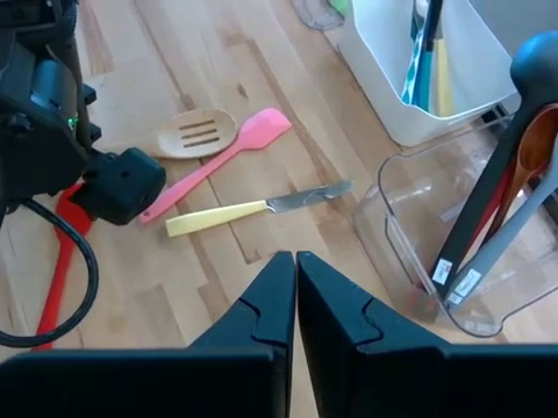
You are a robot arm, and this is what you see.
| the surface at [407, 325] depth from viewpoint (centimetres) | 6.6 |
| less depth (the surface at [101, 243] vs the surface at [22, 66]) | surface at [22, 66] |
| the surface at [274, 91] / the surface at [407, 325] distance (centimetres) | 44.0 |
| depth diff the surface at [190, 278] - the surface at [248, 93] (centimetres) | -7.8 |
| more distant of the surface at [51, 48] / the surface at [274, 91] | surface at [274, 91] |
